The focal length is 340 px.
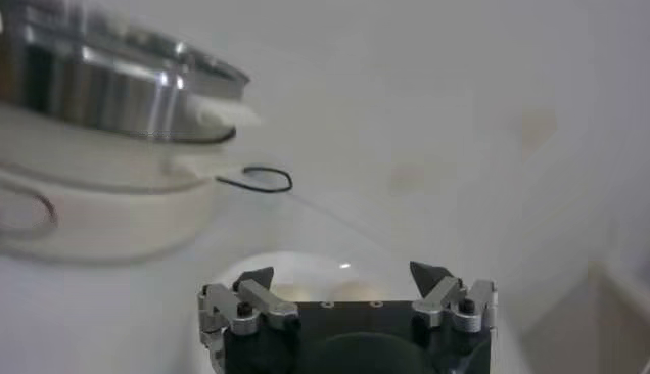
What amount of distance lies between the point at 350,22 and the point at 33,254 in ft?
1.861

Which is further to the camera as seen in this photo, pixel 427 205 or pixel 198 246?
pixel 427 205

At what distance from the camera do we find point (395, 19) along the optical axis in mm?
595

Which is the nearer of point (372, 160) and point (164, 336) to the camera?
point (164, 336)

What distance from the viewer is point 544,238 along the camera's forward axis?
55.2cm

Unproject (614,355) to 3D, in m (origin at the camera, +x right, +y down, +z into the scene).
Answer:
(0.475, 0.275, 0.536)

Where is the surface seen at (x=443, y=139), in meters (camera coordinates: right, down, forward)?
(0.208, -0.083, 0.590)

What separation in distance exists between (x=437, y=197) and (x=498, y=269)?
16.3 centimetres

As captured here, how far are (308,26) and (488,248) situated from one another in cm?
50.2

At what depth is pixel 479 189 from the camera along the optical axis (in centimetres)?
57.9

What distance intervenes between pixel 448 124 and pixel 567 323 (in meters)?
0.394

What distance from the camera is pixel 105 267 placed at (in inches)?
12.31

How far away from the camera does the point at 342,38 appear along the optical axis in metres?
0.623

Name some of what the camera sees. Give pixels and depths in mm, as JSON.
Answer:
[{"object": "plate", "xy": [307, 268], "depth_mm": 494}]

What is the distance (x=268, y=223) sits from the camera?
0.544 meters

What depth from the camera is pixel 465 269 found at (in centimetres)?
60.4

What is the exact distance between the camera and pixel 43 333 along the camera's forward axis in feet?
0.797
